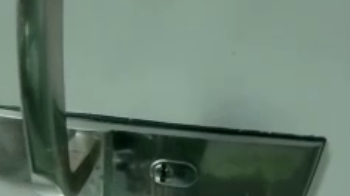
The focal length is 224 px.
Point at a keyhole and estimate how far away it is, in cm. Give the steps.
Pixel: (172, 172)
Edge pixels: (151, 173), (196, 173)
Size in the image = 196 − 151 = 45 px
Real size ≈ 3.5 cm
Depth = focal length × real size / size in the image = 224 × 3.5 / 45 = 17.4 cm
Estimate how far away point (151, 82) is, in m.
0.161
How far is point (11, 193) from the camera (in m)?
0.201
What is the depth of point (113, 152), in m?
0.166
